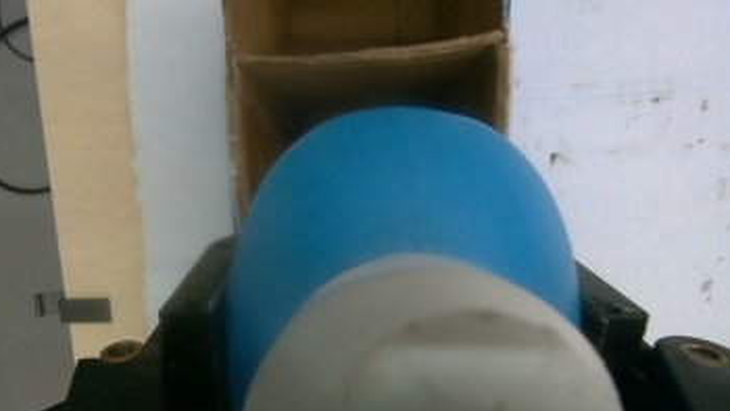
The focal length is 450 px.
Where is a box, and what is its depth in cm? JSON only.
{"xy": [328, 57], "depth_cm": 15.8}
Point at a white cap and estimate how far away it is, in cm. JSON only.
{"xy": [432, 393], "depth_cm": 5.0}
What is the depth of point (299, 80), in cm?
19.0
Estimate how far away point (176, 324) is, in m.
0.075
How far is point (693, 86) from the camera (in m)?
0.303
